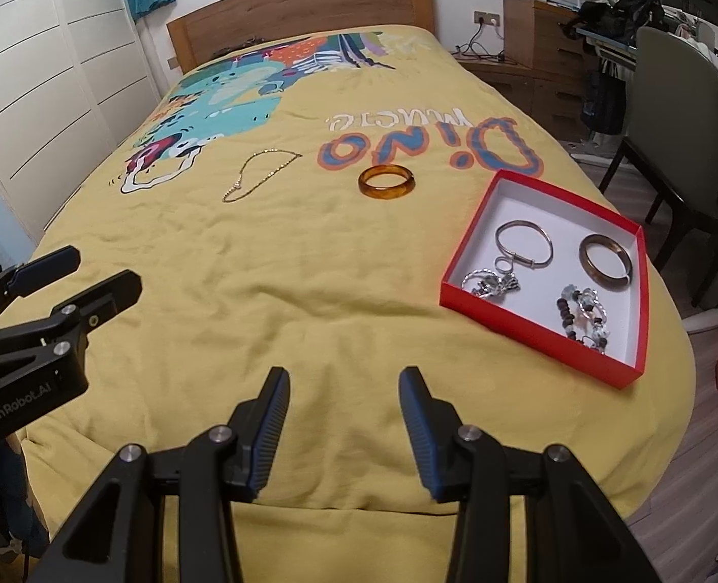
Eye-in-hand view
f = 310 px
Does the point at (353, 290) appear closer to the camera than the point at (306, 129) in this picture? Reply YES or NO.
YES
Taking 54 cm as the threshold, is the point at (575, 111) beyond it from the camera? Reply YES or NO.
YES
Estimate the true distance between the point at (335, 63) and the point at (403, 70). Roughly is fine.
32 cm
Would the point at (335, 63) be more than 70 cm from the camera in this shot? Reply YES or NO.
YES
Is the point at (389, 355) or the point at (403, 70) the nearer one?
The point at (389, 355)
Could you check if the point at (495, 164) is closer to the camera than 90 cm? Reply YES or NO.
YES
